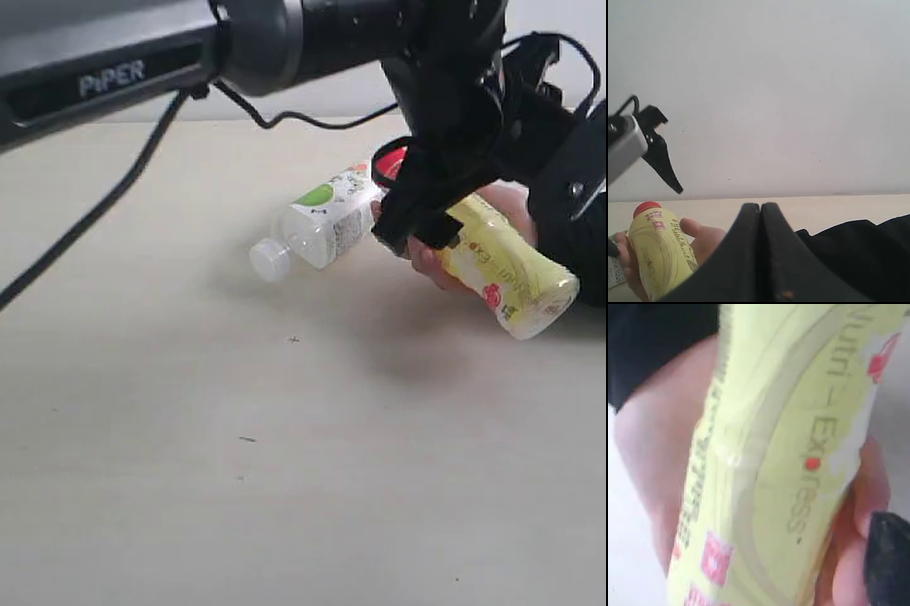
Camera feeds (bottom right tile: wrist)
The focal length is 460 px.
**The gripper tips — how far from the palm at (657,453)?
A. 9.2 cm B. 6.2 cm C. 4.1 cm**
A.

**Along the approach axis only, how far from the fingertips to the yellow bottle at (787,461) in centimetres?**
2.5 cm

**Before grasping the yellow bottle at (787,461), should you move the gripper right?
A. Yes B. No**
A.

